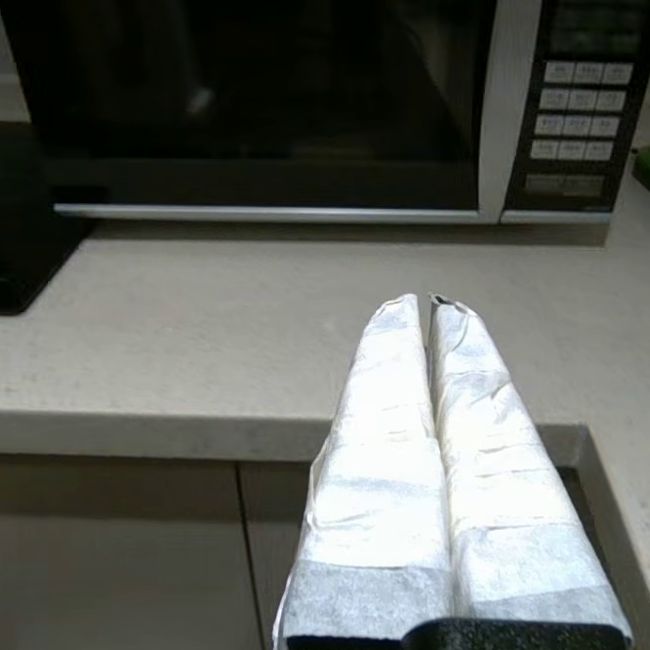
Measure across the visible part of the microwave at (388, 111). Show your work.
Actual size: about 47.2 cm
Endpoints: (29, 111), (638, 111)
Size in pixels = 638 - 29 = 609 px
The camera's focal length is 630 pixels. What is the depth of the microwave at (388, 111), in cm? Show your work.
Distance from the camera = focal length * actual size / size in pixels = 630 * 47.2 / 609 = 48.8 cm
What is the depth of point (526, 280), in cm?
51.6
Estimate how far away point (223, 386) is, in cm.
40.4
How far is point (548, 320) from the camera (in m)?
0.470
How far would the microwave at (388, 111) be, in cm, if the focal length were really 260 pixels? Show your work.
Distance from the camera = focal length * actual size / size in pixels = 260 * 47.2 / 609 = 20.2 cm
